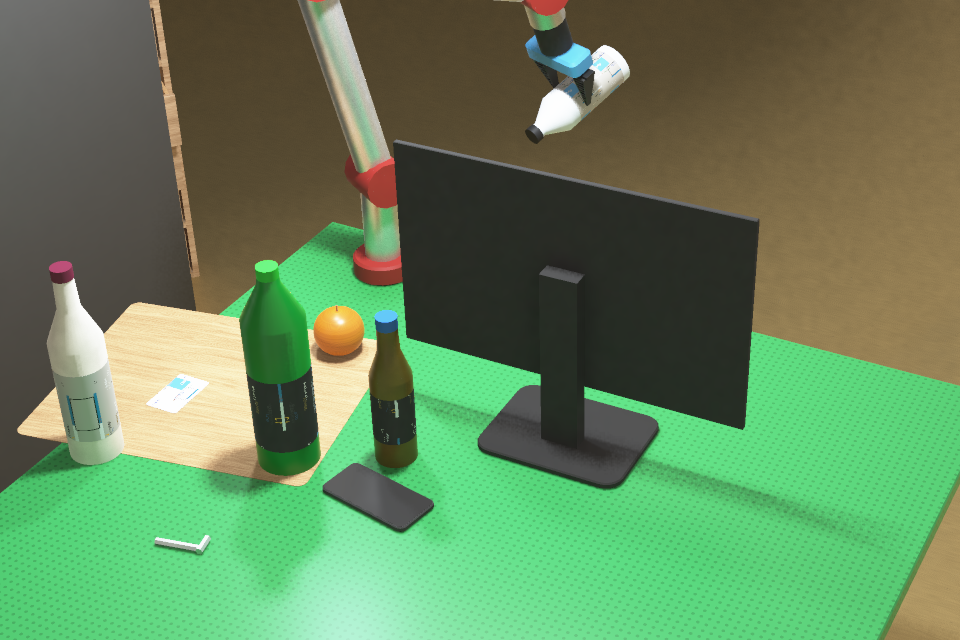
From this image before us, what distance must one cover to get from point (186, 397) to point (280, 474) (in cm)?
24.6

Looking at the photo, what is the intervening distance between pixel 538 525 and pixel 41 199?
3.513ft

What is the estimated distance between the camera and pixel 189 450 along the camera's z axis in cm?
230.7

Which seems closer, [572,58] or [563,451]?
[563,451]

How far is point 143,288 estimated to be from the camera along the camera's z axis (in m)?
2.991

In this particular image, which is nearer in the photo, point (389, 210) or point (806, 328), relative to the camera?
point (389, 210)

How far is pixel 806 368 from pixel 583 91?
594 millimetres

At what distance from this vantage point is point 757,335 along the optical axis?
250.3 centimetres

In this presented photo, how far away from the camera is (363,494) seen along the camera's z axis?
220.2cm

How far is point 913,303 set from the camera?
374.6 centimetres

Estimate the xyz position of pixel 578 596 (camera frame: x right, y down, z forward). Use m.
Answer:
(0.122, 0.344, 2.035)

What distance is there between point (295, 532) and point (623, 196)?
2.016 ft

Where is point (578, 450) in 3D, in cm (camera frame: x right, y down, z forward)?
(13.6, 18.0, 226.4)

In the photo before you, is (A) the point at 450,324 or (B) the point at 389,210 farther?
(B) the point at 389,210

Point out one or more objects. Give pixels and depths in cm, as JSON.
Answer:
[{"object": "bottle", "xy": [279, 376], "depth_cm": 216.1}]

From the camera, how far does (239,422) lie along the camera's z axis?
7.739 feet

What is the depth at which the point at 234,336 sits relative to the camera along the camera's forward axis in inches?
100.25

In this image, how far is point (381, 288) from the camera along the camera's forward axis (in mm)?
2651
